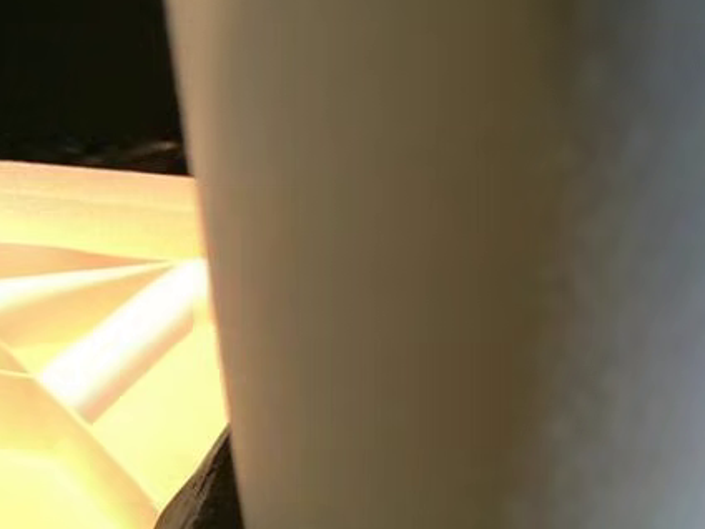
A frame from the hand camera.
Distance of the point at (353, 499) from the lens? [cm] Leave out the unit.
5.9
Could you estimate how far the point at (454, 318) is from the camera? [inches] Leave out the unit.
2.0
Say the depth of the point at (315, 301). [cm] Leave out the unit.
5.6
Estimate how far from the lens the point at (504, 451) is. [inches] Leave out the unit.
2.1
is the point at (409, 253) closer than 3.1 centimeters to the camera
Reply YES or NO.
NO
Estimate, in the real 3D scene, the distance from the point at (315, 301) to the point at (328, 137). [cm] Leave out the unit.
1.4
